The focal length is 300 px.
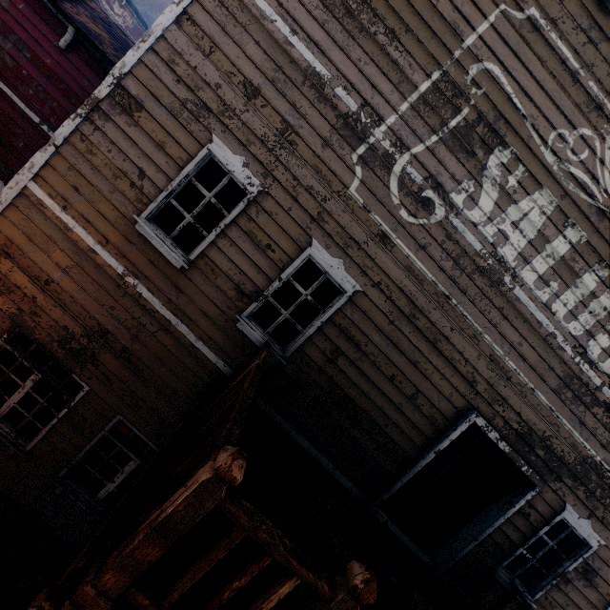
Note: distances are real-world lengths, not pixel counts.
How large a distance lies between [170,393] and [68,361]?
1.58 m

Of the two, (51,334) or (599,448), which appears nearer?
(51,334)

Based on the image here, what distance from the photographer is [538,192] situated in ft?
14.7

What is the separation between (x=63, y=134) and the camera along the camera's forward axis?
4.22m

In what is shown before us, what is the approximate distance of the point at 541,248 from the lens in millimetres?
4570

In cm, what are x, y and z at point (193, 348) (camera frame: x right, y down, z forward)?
(-169, 66, 463)

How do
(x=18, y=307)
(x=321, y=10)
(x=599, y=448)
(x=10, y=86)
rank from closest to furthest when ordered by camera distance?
1. (x=321, y=10)
2. (x=18, y=307)
3. (x=599, y=448)
4. (x=10, y=86)

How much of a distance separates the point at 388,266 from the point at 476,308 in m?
1.51

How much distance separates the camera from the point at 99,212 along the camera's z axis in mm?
4367

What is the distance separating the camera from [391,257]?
4.53m

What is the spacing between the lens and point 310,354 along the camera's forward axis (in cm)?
468

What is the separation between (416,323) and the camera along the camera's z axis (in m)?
4.65

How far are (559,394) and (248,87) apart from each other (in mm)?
6571

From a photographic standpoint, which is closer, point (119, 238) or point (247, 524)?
point (247, 524)

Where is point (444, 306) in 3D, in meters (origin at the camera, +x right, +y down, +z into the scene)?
(2.13, 0.02, 4.65)

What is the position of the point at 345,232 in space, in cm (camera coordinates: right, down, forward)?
(60, -107, 449)

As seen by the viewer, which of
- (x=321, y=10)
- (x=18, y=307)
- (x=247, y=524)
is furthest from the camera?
(x=18, y=307)

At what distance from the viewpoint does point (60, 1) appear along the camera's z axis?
6.65m

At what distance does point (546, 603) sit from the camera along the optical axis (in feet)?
17.3

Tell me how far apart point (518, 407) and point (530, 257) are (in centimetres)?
235

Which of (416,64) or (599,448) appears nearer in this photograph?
(416,64)

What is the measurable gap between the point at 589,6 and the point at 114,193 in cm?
709

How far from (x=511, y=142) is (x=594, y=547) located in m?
6.73
